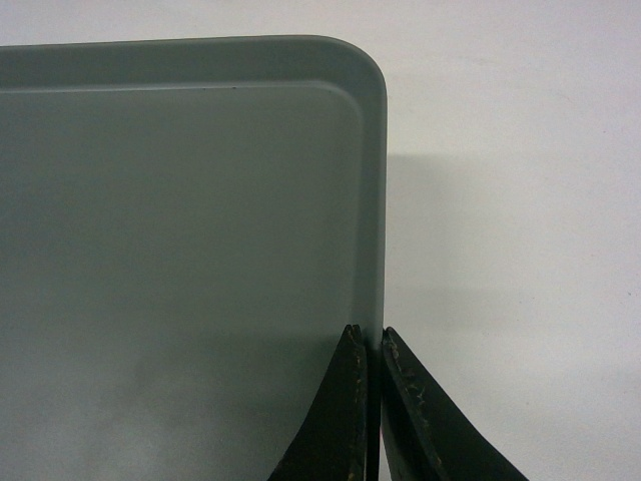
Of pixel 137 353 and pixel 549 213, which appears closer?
pixel 137 353

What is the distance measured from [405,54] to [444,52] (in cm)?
2.8

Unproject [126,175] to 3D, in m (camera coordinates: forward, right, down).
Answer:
(0.148, -0.074, -0.027)

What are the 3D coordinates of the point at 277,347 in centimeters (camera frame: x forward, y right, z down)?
(11.1, -1.4, 2.8)

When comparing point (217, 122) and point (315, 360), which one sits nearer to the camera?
point (315, 360)

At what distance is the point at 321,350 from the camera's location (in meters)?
0.109

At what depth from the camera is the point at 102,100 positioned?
0.170 meters

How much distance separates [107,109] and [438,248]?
0.160m

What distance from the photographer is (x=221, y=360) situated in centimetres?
11.0

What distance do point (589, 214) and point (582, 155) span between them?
0.137 ft

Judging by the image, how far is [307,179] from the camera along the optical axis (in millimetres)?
140

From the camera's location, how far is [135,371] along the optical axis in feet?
0.361

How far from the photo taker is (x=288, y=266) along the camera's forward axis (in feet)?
0.407

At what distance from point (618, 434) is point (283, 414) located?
13.5 centimetres

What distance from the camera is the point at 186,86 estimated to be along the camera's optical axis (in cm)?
16.7

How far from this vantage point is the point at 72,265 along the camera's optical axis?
0.424ft

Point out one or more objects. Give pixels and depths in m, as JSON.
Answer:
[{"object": "checkout", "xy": [511, 251], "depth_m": 0.192}, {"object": "tray", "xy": [179, 219], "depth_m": 0.135}]

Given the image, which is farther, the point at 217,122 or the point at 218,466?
the point at 217,122
